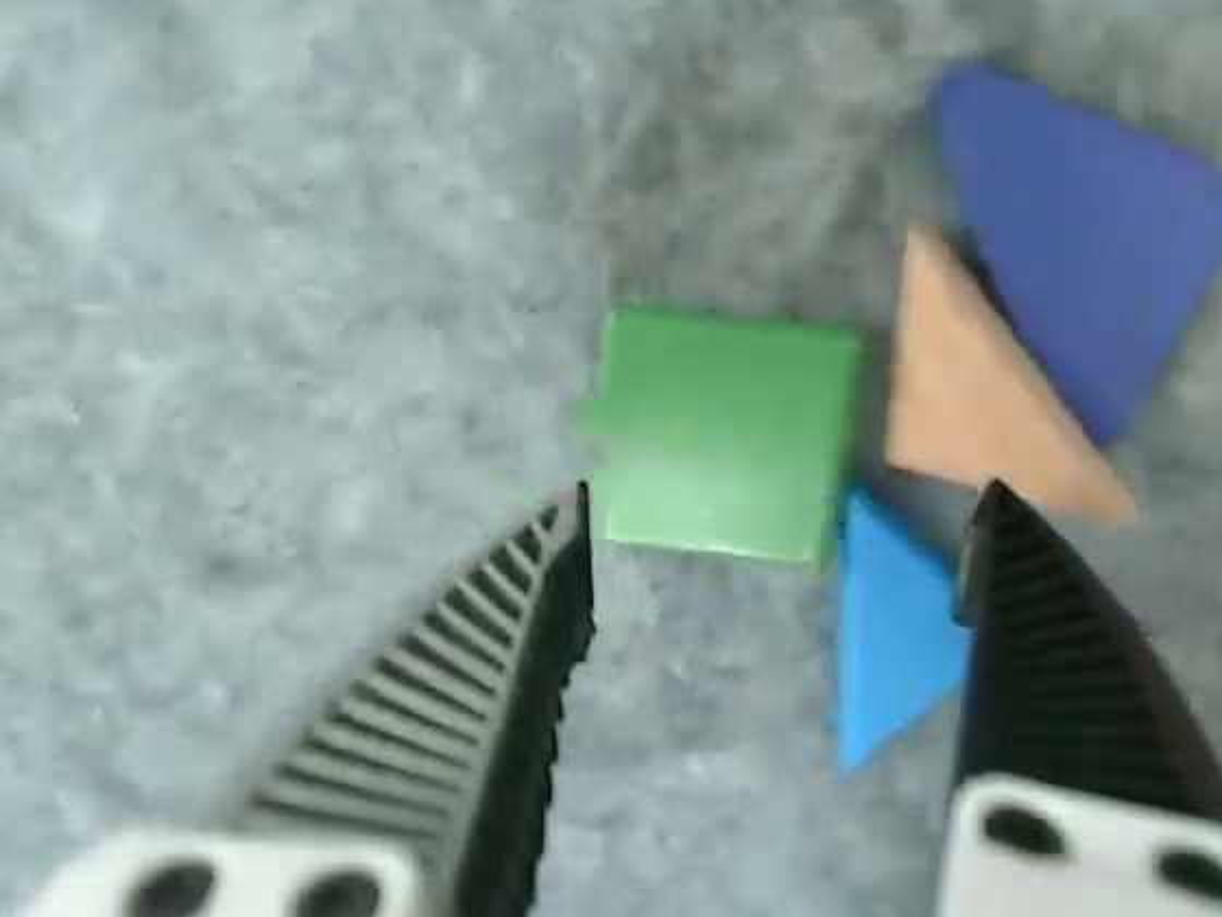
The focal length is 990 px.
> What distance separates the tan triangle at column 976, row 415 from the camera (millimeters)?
120 mm
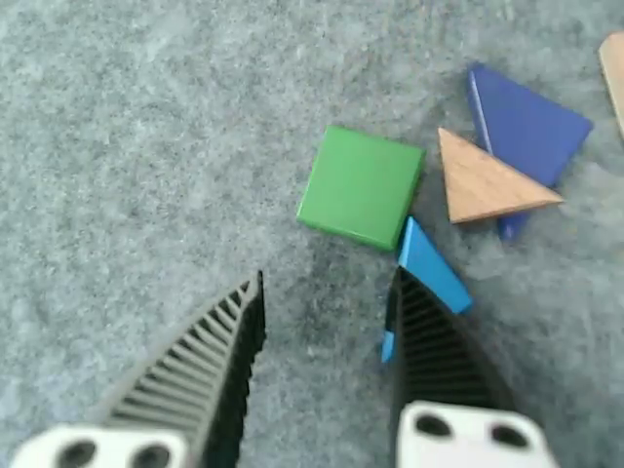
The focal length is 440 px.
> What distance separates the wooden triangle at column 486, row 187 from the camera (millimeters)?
127 mm
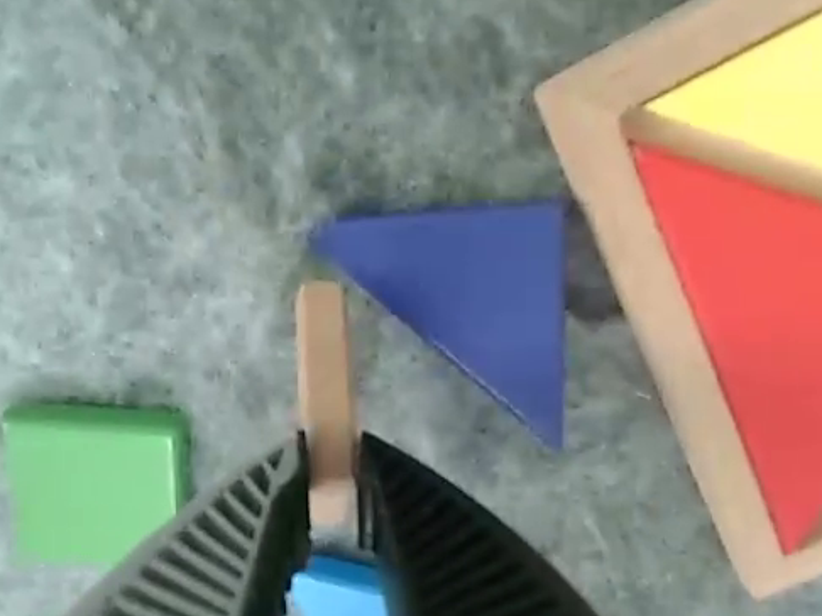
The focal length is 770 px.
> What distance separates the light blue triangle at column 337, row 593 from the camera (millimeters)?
157 mm
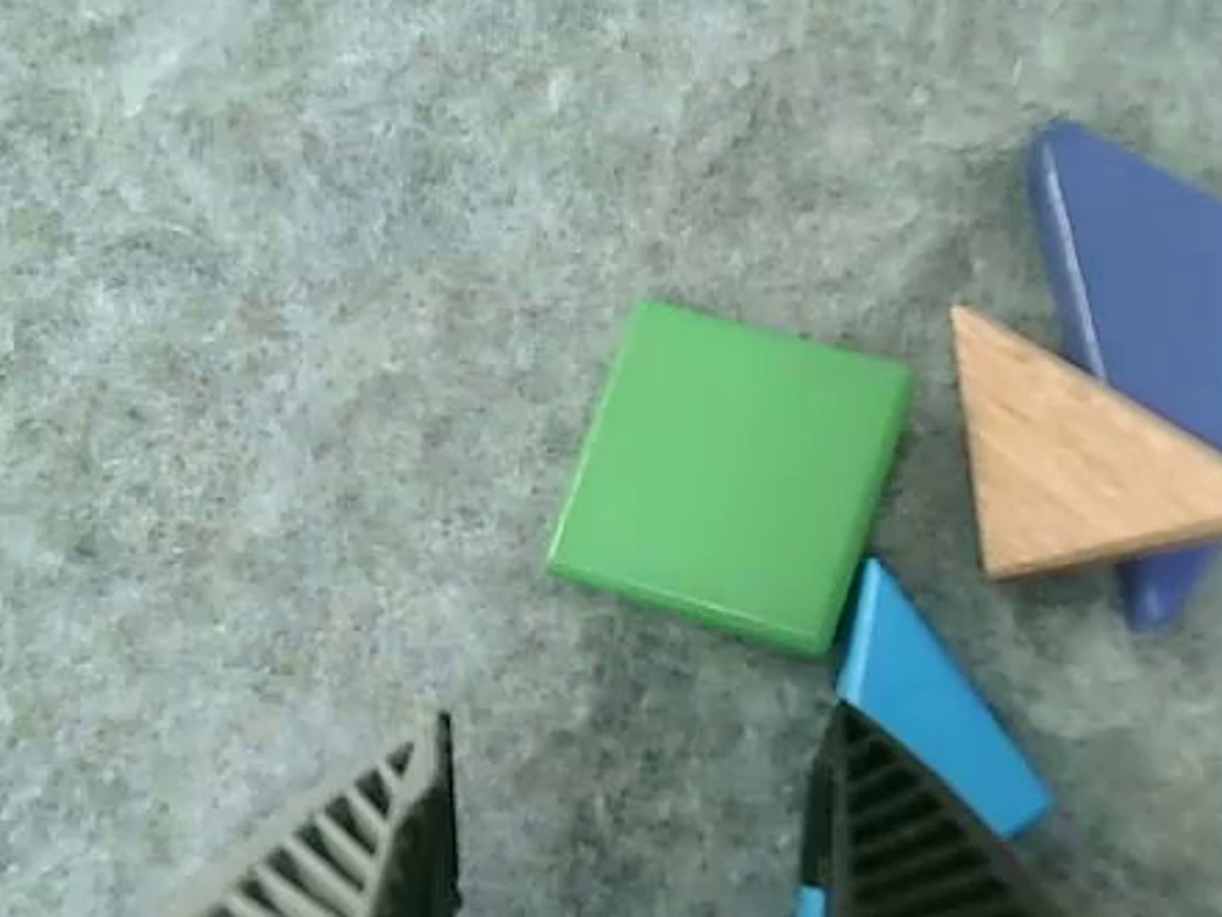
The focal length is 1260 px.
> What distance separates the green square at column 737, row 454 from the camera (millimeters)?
136 mm
